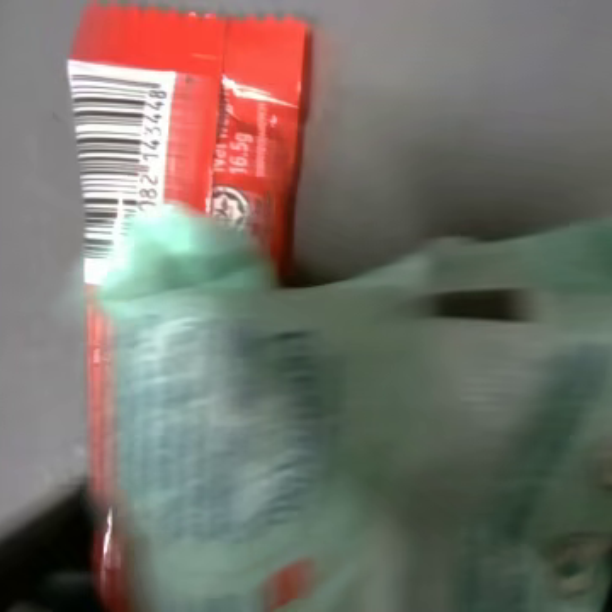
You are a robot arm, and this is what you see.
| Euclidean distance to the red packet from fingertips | 0.081 m |
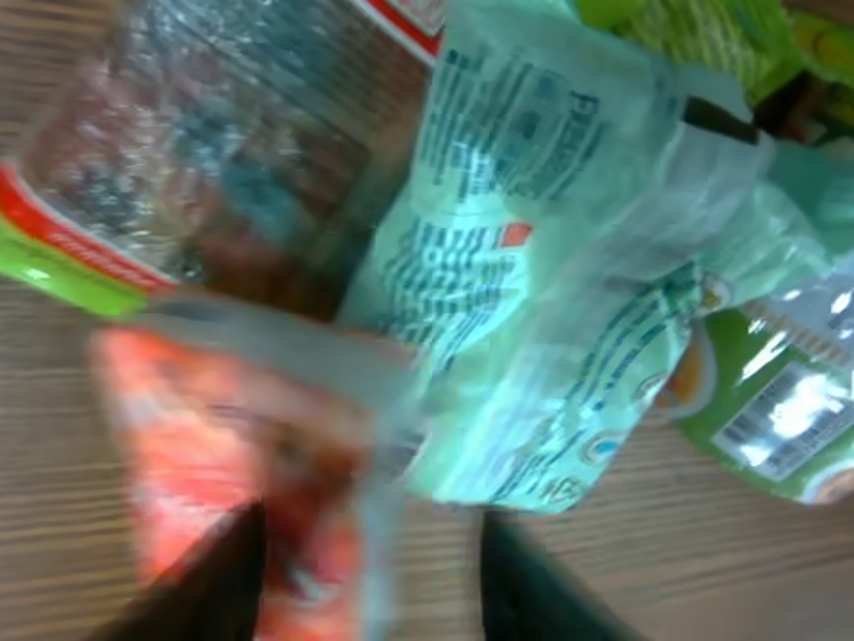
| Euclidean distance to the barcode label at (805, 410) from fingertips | 0.126 m |
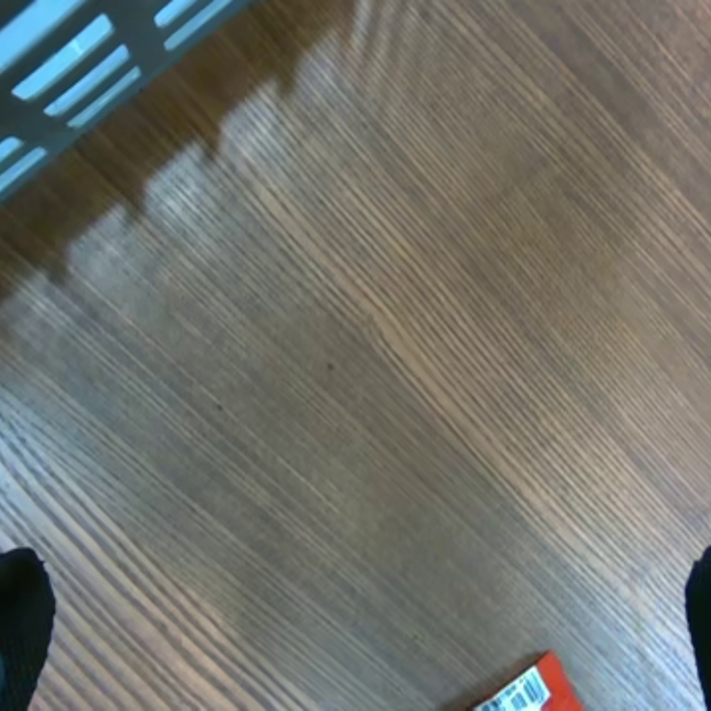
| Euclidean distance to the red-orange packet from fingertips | 0.220 m |
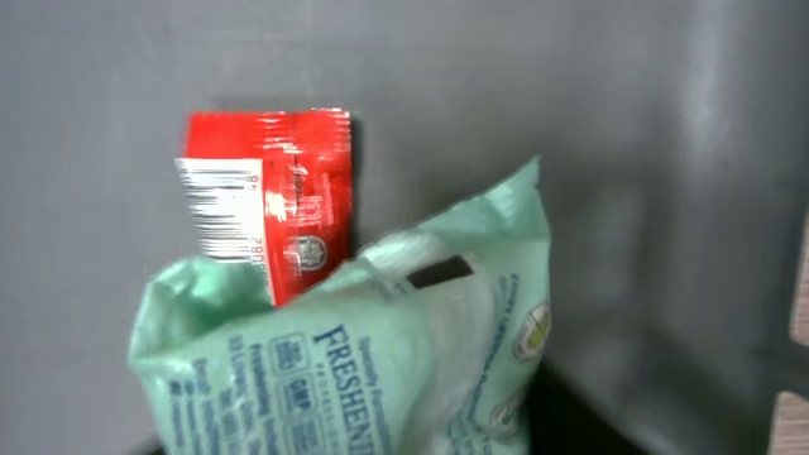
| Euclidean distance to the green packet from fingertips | 0.038 m |
